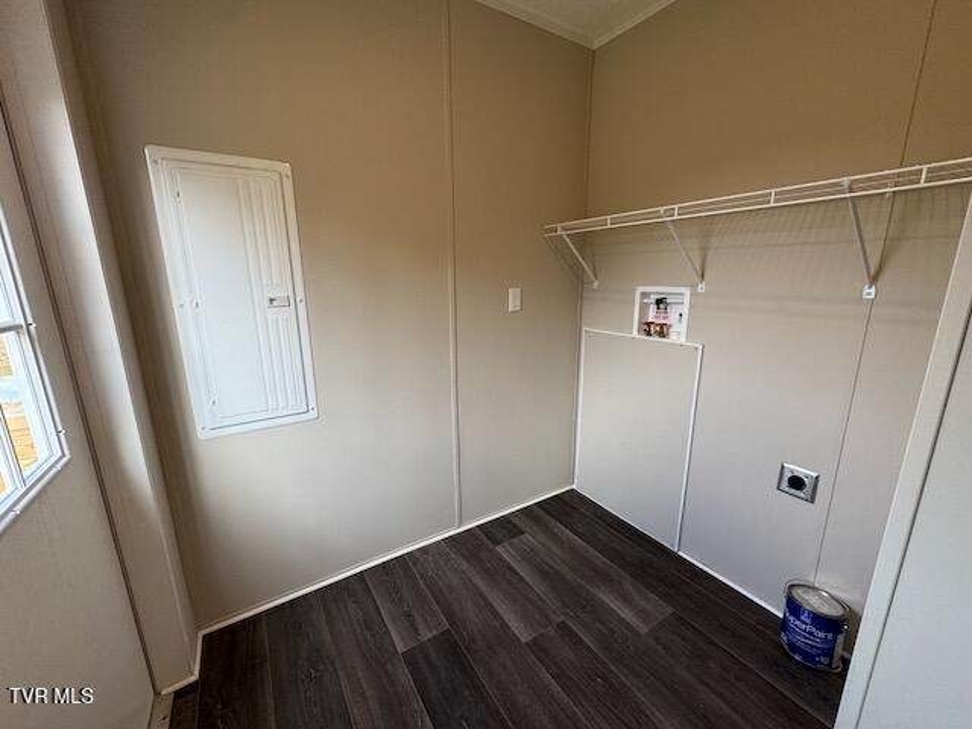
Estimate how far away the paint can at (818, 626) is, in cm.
141.0
